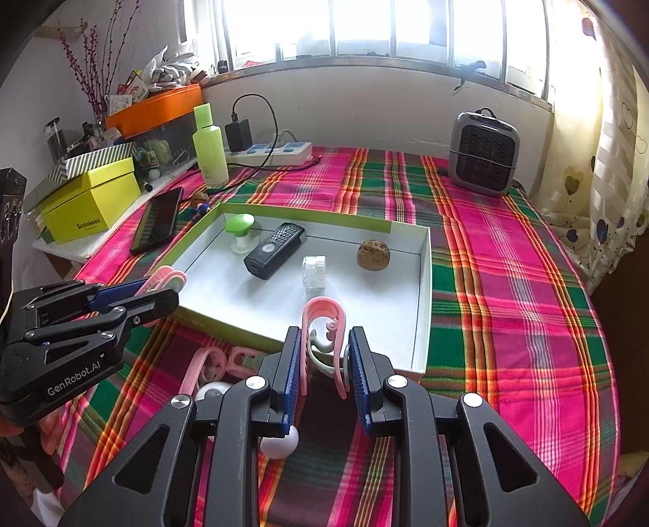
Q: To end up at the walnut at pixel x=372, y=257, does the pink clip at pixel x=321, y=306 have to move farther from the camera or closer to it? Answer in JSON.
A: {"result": "farther"}
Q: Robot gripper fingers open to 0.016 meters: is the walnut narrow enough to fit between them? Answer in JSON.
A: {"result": false}
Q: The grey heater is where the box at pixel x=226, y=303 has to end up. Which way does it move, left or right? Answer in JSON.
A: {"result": "right"}
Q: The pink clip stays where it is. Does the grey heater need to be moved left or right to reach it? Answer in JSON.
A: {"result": "left"}
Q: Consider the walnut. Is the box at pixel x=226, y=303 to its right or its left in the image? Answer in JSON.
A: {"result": "left"}
